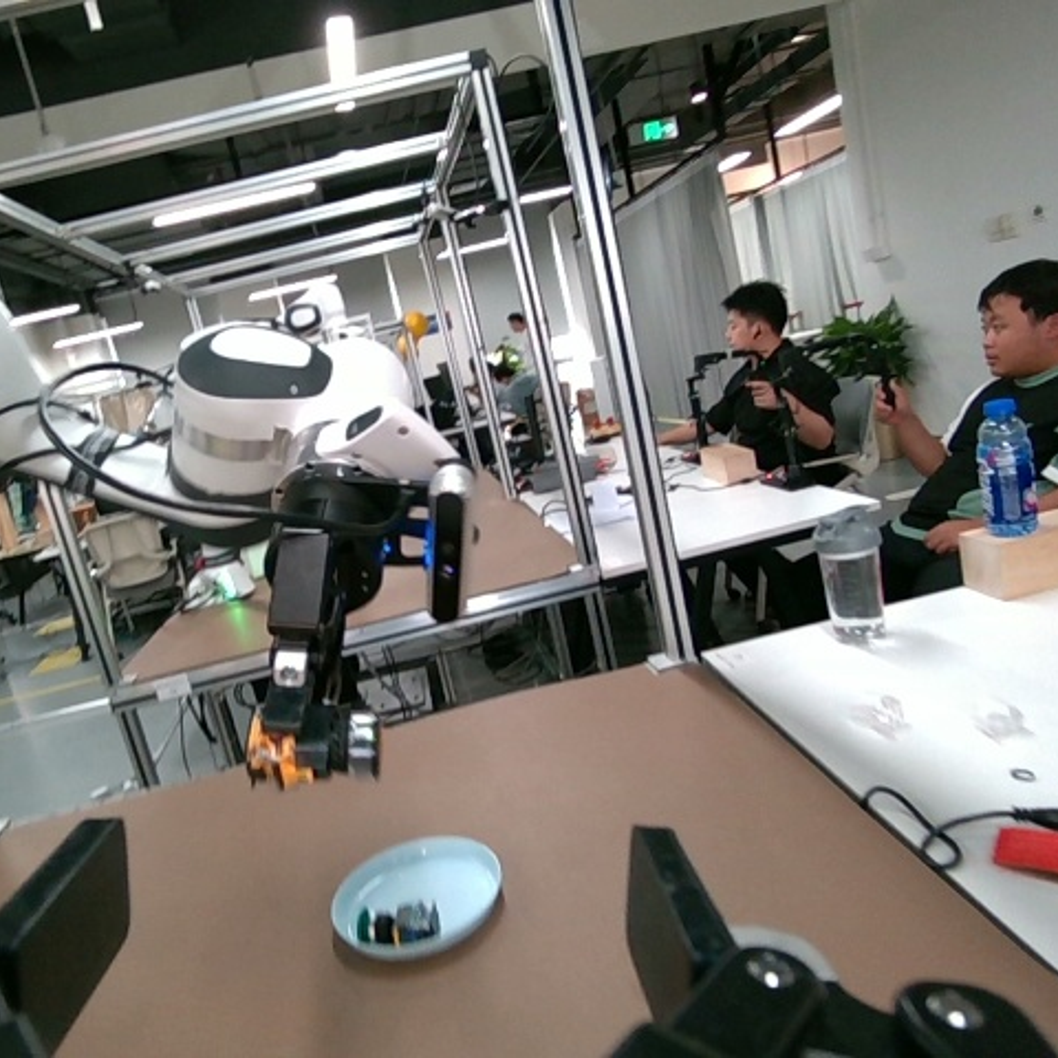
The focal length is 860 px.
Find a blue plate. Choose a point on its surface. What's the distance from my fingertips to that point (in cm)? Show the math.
Where the fingertips would meet: at (385, 843), depth: about 16.4 cm
Blue plate: at (448, 871), depth: about 94.0 cm
Forward = object depth - fingertip depth = 94.0 - 16.4 = 77.6 cm
Right of the fingertips: about 1.8 cm
Down from the fingertips: about 31.5 cm
Total distance = sqrt(forward^2 + right^2 + down^2) = sqrt(77.6^2 + 1.8^2 + 31.5^2) = 83.8 cm
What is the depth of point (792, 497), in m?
2.35
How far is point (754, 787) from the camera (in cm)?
98.1
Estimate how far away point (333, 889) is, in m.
0.97
